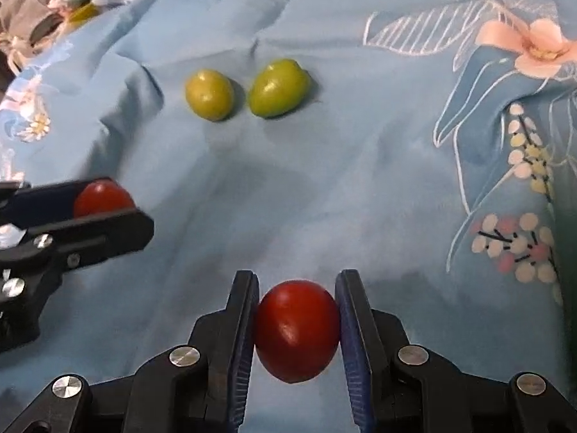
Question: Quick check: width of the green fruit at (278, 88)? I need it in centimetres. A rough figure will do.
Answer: 4 centimetres

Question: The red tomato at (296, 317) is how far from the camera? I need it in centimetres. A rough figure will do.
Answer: 10 centimetres

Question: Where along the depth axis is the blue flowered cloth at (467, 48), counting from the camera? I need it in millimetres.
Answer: 226 millimetres

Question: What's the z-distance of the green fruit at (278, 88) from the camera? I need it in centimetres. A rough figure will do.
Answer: 25 centimetres

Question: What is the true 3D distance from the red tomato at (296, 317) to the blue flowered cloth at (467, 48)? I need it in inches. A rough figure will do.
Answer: 8 inches

